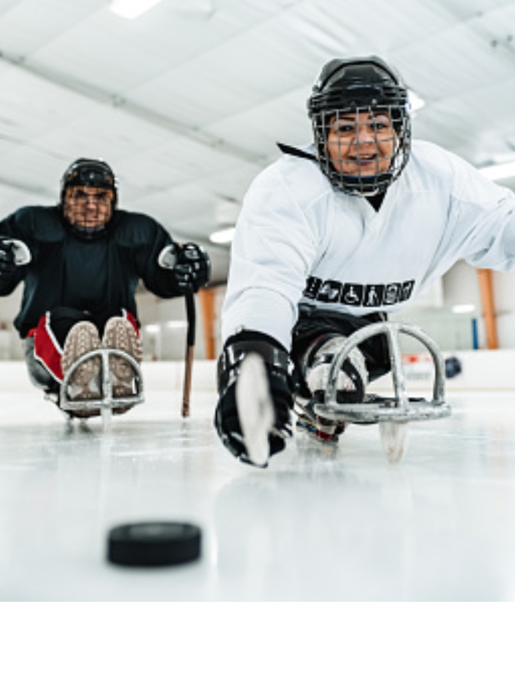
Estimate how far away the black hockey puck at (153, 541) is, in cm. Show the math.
Edges: (106, 544), (202, 544)
Real size ≈ 11.1 cm
Size in pixels = 202 − 106 = 96 px
Focal length ≈ 640 px
Depth = focal length × real size ÷ size in pixels = 640 × 11.1 ÷ 96 = 74.0 cm
